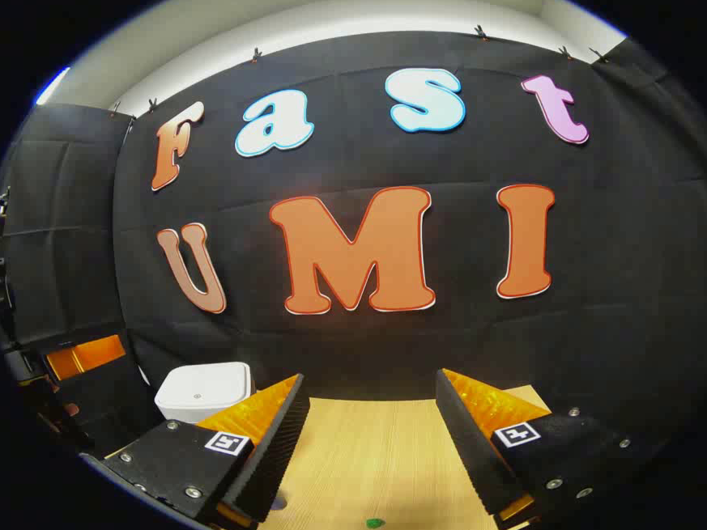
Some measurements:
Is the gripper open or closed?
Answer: The gripper is open, with a wide gap between its two jaws.
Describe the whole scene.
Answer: A wide-angle view shows two black and orange gripper jaws above a pale wooden surface, with a small green object near the bottom edge. Behind them hangs a black backdrop with colourful letters spelling "Fast UMI". A white box-like object with rounded corners sits behind the left jaw.
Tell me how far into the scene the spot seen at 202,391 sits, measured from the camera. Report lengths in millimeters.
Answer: 372 millimeters
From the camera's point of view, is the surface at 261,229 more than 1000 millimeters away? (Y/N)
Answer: N
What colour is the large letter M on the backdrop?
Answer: Orange with a darker orange edge.
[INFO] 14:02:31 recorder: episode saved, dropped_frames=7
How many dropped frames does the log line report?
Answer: The log line reports 7 dropped frames.
